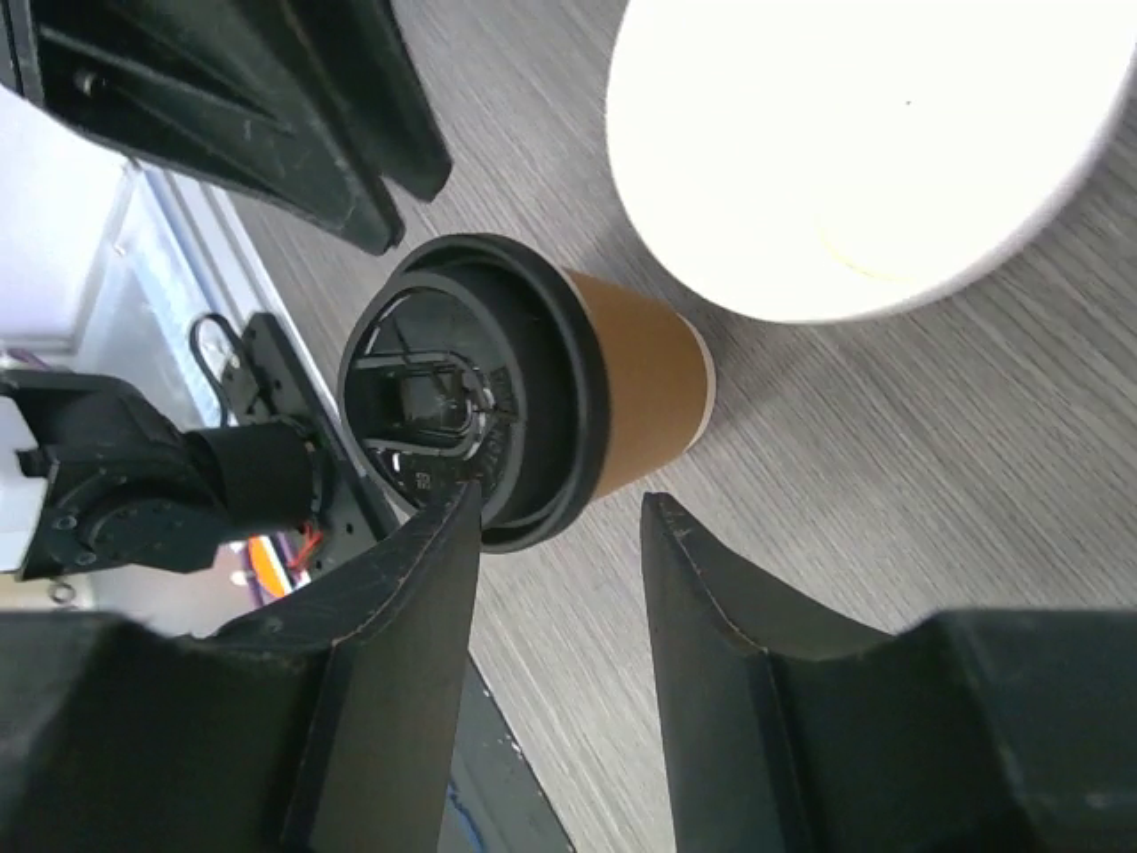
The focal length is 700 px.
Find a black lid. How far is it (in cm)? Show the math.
Pixel: (471, 374)
Endpoints: (430, 495), (548, 263)
Apparent size = √((548 - 430)² + (495 - 263)²) = 260 px
True size ≈ 6.9 cm
Distance from the camera = focal length · true size / apparent size = 700 · 6.9 / 260 = 18.6 cm
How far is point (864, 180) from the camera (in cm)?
19.6
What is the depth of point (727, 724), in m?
0.071
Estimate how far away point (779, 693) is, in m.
0.054
